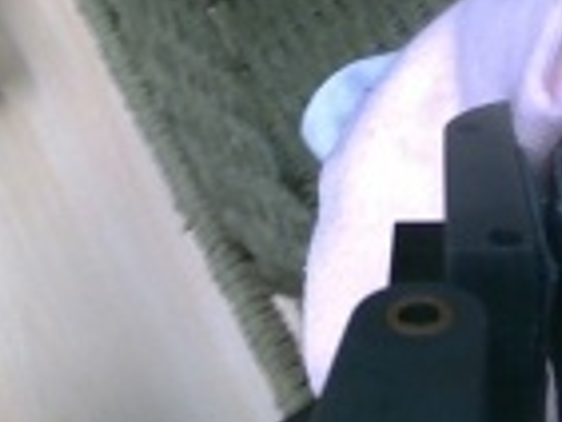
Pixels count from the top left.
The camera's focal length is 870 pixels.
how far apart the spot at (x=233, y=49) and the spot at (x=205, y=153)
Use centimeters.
11.7 centimeters
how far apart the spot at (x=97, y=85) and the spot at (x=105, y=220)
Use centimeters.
6.0 centimeters
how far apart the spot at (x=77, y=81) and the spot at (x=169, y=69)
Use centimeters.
14.1 centimeters
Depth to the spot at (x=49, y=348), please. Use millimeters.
377 millimeters
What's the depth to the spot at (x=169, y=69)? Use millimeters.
266 millimeters
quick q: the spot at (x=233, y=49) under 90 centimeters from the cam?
Yes
